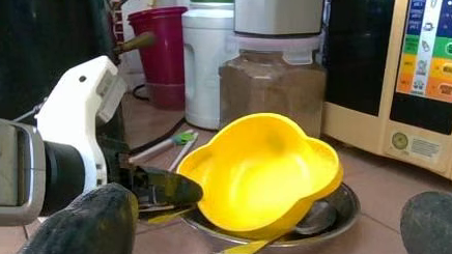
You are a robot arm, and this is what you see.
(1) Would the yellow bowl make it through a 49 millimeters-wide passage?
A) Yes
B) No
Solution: B)
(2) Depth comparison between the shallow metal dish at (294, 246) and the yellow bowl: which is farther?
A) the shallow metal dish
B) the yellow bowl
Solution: B)
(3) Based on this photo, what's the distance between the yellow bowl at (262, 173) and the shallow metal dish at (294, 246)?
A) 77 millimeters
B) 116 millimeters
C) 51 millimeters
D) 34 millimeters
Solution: A)
